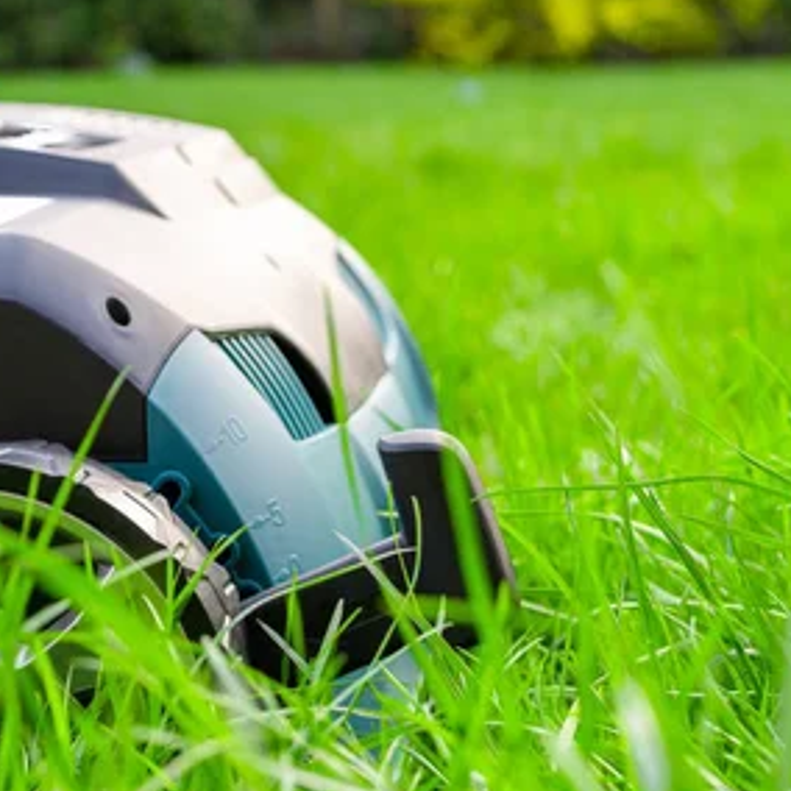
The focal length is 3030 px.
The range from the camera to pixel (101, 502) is 4 ft.
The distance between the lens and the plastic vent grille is 5 ft.
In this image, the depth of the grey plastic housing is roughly 4 ft.
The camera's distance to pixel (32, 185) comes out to 5 ft.
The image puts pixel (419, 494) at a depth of 4 ft.
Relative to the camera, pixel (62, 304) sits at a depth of 4 ft.
